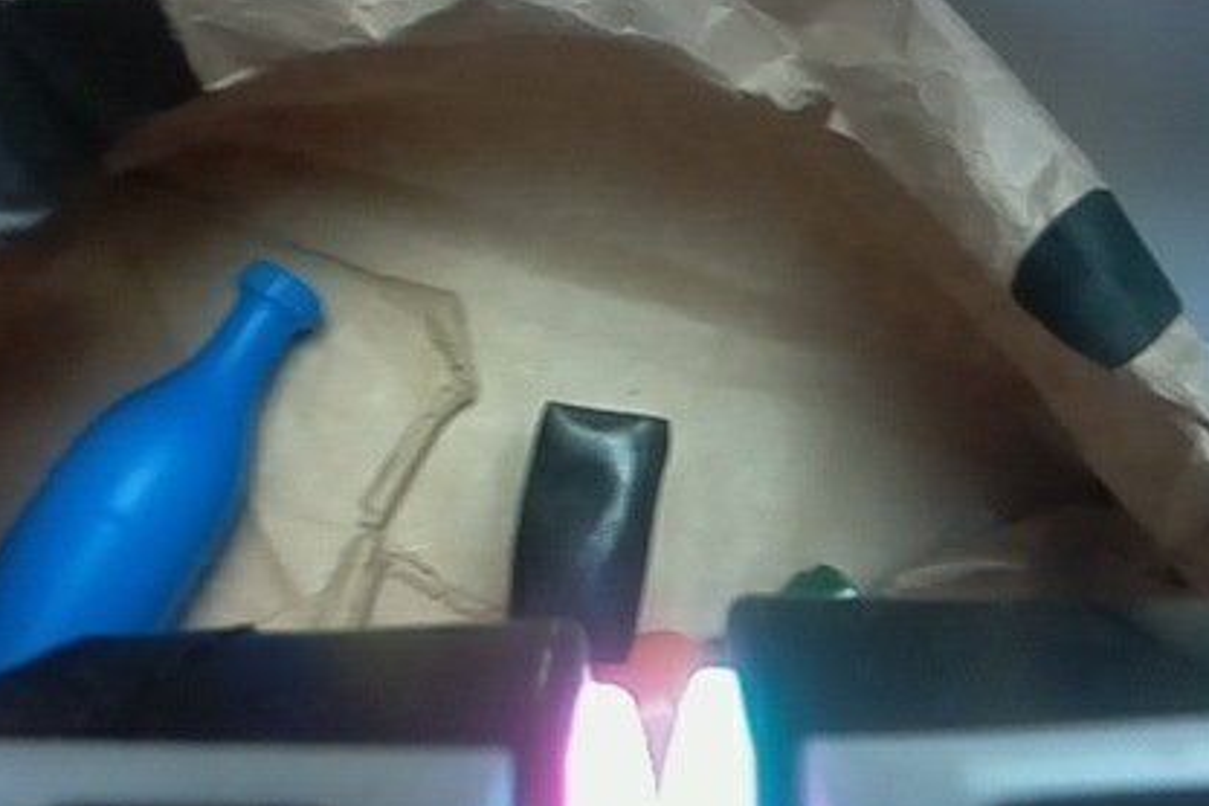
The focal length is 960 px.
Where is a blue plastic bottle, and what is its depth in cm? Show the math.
Location: (114, 543)
Edge pixels: (60, 465), (207, 567)
Span in the image = √((207 - 60)² + (567 - 465)²) = 179 px
Real span ≈ 3.3 cm
Distance = focal length × real span / span in the image = 960 × 3.3 / 179 = 17.7 cm
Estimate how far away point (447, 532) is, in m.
0.20
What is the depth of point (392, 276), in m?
0.21
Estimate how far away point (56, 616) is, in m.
0.17
